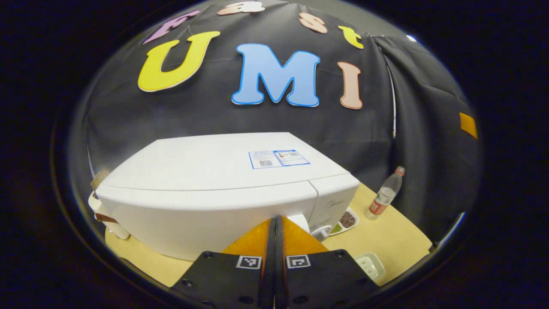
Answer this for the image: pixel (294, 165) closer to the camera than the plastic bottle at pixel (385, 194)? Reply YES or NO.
YES
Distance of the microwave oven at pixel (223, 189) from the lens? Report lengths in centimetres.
13.9 centimeters
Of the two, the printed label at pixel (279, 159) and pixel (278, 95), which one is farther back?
pixel (278, 95)
